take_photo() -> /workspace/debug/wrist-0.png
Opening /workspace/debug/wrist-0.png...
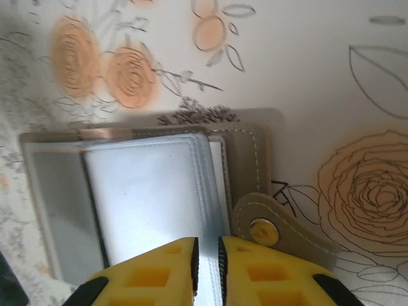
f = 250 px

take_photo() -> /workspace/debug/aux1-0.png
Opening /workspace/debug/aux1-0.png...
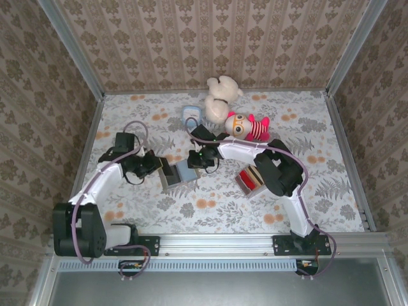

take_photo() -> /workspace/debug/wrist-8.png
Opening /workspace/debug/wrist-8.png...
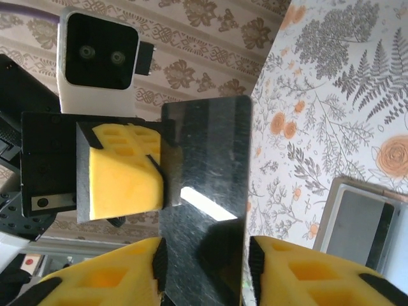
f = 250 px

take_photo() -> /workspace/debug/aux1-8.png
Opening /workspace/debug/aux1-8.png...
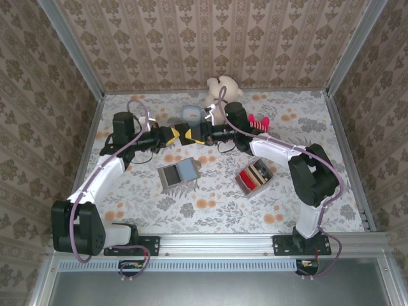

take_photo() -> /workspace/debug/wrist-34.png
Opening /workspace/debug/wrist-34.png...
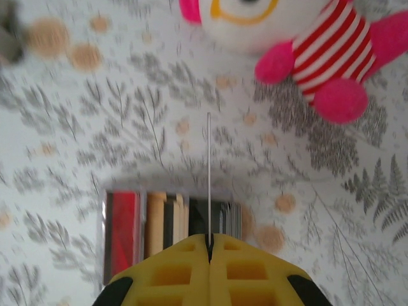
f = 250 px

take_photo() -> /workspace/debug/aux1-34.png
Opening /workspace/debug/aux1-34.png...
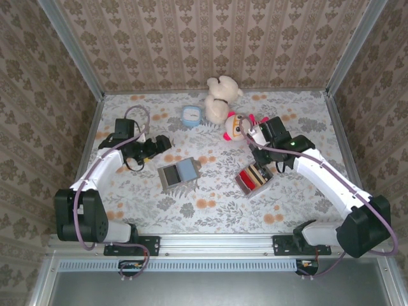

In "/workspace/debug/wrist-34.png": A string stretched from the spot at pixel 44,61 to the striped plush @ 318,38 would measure two hundred fifty-five millimetres.
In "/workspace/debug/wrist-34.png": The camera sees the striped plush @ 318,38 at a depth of two hundred one millimetres.
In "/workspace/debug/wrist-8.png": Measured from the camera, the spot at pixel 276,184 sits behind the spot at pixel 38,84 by one hundred ninety-five millimetres.
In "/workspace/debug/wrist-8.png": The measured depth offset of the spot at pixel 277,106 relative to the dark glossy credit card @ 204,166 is three hundred sixty-four millimetres.
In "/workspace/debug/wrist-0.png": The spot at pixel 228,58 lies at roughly eighty-seven millimetres from the camera.
